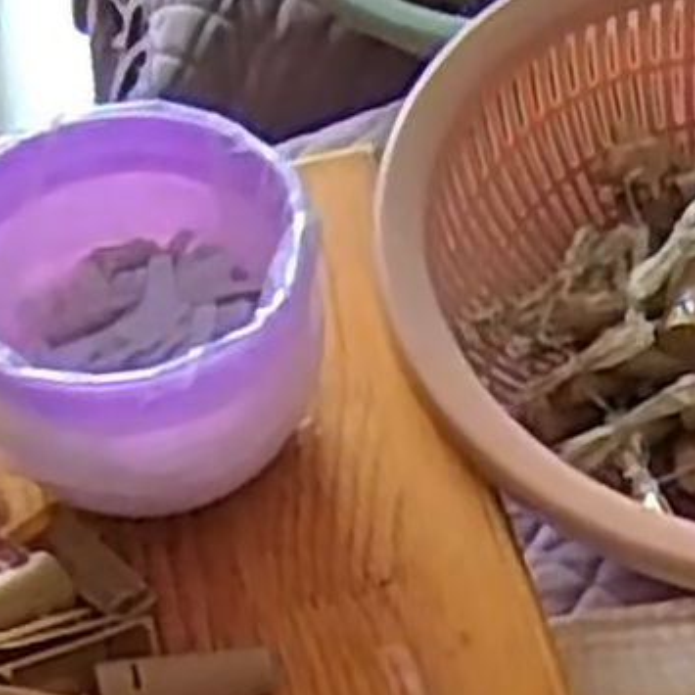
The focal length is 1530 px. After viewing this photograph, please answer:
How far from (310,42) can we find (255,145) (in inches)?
14.23

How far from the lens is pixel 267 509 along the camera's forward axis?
0.489m

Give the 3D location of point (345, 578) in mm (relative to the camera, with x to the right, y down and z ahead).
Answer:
(0, 71, 472)

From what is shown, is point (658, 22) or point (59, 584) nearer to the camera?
point (59, 584)

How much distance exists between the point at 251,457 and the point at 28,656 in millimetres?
84

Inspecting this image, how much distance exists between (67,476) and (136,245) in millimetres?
94

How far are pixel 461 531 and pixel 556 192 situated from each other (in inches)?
7.88

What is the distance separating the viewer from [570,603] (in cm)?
58.4

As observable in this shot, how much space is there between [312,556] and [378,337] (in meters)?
0.088

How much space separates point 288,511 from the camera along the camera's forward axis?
489 millimetres

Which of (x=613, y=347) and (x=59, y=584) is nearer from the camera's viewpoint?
(x=59, y=584)

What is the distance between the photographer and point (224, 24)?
0.810m

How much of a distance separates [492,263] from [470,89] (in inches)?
2.70

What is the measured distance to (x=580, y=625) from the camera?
509mm

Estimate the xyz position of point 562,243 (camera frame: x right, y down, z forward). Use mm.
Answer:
(90, -43, 634)

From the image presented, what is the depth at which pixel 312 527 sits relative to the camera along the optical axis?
484mm

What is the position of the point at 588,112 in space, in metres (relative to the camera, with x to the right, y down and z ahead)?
(0.099, -0.096, 0.624)

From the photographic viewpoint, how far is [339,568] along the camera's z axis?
0.474 metres

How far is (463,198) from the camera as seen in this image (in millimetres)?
584

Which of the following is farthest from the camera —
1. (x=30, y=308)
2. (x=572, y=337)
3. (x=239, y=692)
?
(x=572, y=337)

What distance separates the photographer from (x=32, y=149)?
474mm

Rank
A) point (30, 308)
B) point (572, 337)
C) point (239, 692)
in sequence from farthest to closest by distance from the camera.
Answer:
1. point (572, 337)
2. point (30, 308)
3. point (239, 692)

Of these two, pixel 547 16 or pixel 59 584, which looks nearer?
pixel 59 584
